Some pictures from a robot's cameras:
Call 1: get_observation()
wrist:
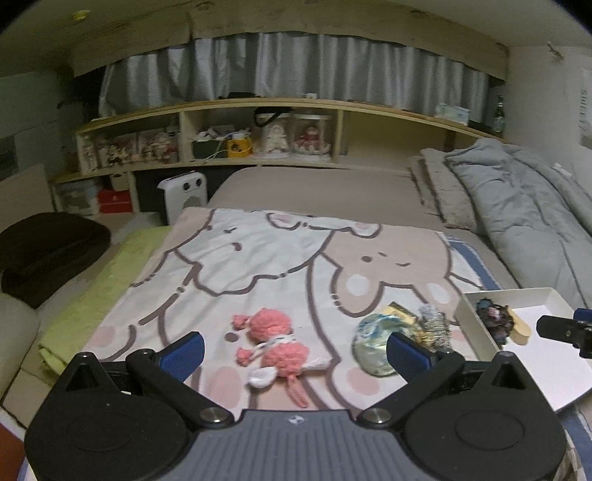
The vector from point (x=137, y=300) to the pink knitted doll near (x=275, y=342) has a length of 25.7 cm.
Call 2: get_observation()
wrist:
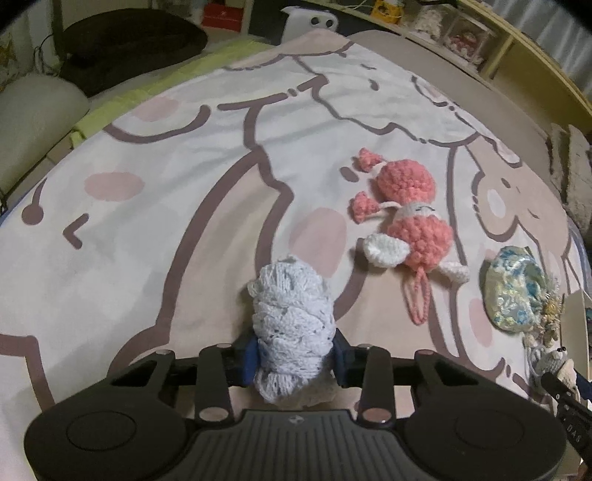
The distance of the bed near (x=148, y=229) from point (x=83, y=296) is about 6.1 cm.
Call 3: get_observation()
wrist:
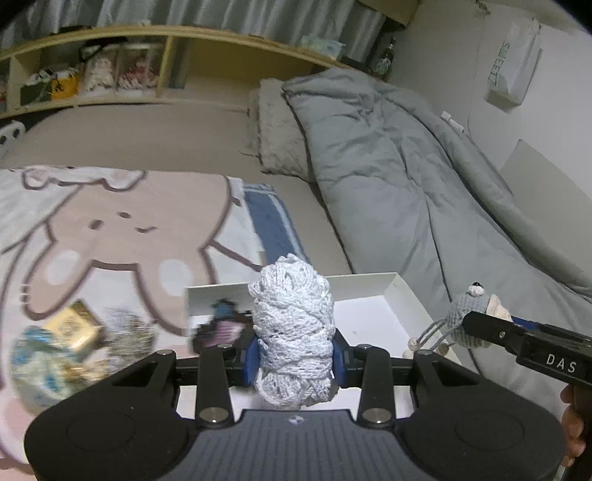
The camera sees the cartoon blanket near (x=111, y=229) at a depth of 34.9 cm.
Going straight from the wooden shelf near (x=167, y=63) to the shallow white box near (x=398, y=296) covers 100.1 cm.
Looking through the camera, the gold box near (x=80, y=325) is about 22.2 cm away.
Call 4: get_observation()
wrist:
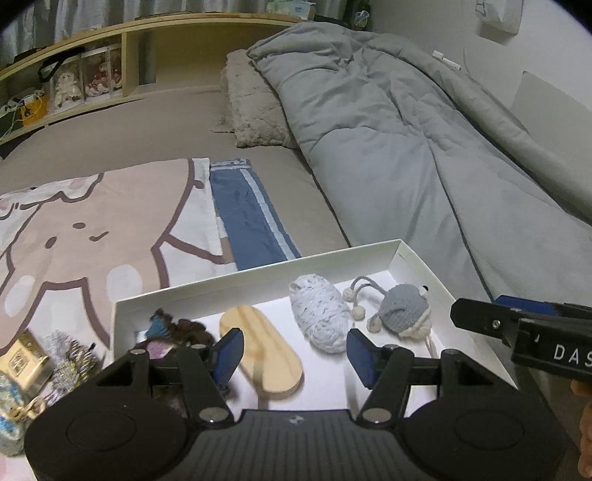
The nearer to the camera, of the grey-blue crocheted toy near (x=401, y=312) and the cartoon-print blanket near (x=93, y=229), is the grey-blue crocheted toy.
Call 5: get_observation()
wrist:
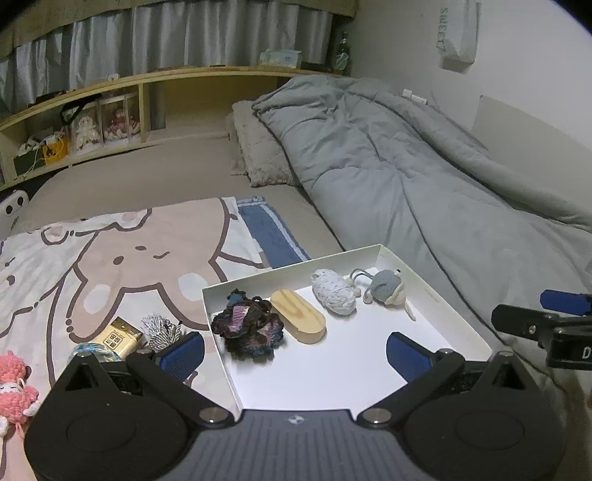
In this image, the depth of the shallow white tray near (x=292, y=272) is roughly 41.2 cm.
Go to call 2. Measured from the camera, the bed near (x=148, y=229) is 16.2 cm away.
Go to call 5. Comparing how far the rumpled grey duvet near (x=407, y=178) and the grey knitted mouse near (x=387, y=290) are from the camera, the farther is the rumpled grey duvet.
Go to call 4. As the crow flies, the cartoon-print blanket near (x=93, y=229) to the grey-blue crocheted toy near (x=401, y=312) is 40.4 cm.
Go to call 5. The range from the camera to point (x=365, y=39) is 99.7 cm.
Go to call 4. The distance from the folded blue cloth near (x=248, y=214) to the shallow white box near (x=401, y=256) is 20.7 cm.
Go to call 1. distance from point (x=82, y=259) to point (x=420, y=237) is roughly 116.5 cm
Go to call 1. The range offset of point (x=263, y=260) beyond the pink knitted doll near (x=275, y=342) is 22.0 cm.
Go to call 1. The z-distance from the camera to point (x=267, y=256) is 56.5 cm.
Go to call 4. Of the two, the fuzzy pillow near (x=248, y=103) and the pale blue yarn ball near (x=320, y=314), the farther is the fuzzy pillow.
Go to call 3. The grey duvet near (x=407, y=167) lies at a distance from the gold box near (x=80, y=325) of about 66.7 cm.
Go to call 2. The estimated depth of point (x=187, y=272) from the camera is 16.2 cm.
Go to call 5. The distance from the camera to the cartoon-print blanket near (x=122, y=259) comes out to 43.7 cm.
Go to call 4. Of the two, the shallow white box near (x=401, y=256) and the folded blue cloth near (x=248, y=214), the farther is the folded blue cloth.
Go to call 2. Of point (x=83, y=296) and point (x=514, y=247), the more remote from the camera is point (x=514, y=247).
